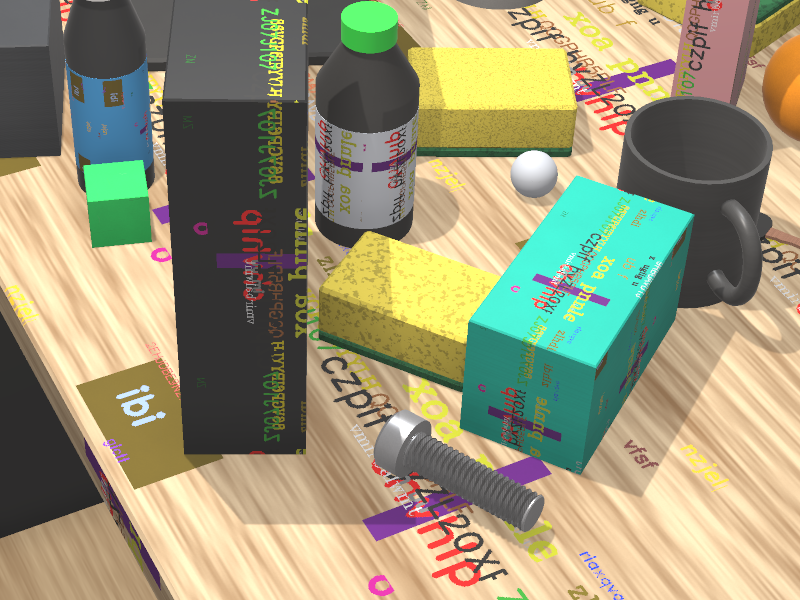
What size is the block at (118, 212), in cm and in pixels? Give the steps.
Actual size ≈ 4.5 cm
Edge pixels: (114, 163), (122, 244)
Size in pixels = √((122 - 114)² + (244 - 163)²) = 81 px
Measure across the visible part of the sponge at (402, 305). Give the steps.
Actual size ≈ 6.4 cm
Edge pixels: (383, 362), (422, 249)
Size in pixels = √((422 - 383)² + (362 - 249)²) = 120 px
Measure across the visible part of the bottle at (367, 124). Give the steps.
Actual size ≈ 5.5 cm
Edge pixels: (315, 122), (417, 126)
Size in pixels = √((417 - 315)² + (126 - 122)²) = 102 px
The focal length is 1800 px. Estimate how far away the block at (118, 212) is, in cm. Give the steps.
Depth = focal length × actual size / size in pixels = 1800 × 4.5 / 81 = 100.0 cm
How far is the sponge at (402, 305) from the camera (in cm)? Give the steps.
Depth = focal length × actual size / size in pixels = 1800 × 6.4 / 120 = 96.0 cm
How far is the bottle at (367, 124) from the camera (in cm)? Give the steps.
Depth = focal length × actual size / size in pixels = 1800 × 5.5 / 102 = 97.1 cm
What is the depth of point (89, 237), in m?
1.015
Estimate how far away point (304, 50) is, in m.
0.781
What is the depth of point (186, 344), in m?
0.843
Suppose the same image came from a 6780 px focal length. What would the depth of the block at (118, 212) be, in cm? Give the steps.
Depth = focal length × actual size / size in pixels = 6780 × 4.5 / 81 = 376.7 cm
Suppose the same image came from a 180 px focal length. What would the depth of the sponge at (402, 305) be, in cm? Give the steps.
Depth = focal length × actual size / size in pixels = 180 × 6.4 / 120 = 9.6 cm
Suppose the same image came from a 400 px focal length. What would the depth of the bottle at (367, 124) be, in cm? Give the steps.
Depth = focal length × actual size / size in pixels = 400 × 5.5 / 102 = 21.6 cm
